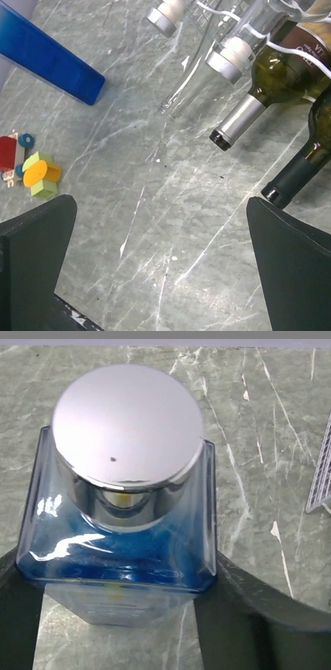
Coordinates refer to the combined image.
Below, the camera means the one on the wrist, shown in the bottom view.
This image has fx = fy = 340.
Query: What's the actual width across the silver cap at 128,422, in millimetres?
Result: 36 mm
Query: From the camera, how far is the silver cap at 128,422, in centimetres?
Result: 8.0 cm
